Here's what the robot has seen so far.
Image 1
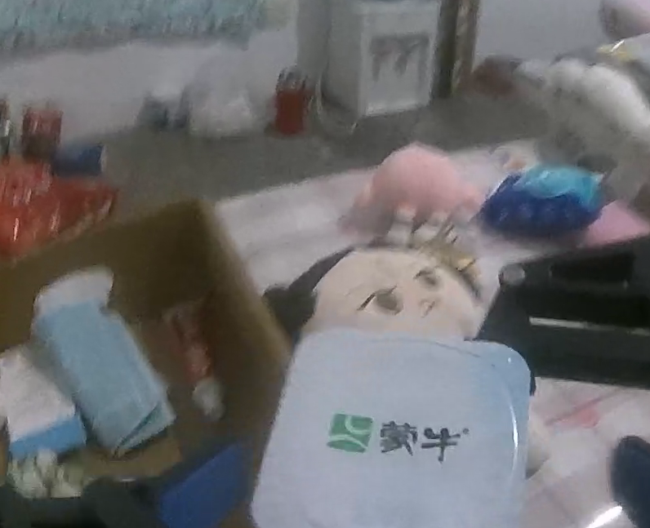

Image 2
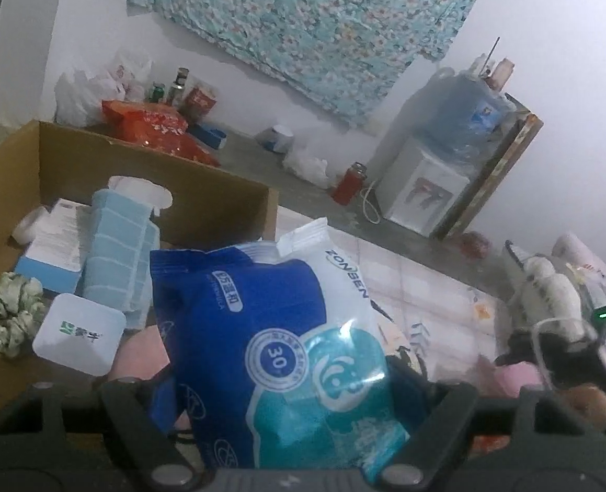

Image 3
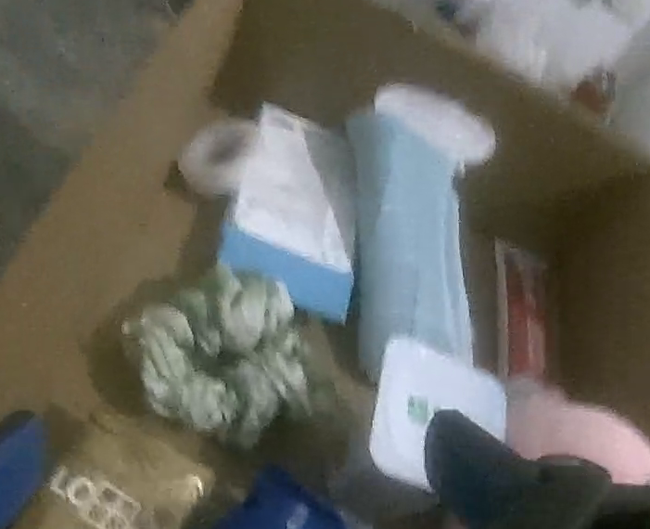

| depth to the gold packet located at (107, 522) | 8.8 inches |
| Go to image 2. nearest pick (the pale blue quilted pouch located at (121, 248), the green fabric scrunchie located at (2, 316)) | the green fabric scrunchie |
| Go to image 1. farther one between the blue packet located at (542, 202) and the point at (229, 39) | the point at (229, 39) |
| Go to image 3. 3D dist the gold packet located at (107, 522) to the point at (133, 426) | 1.6 inches |
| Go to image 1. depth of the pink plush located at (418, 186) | 25.3 inches |
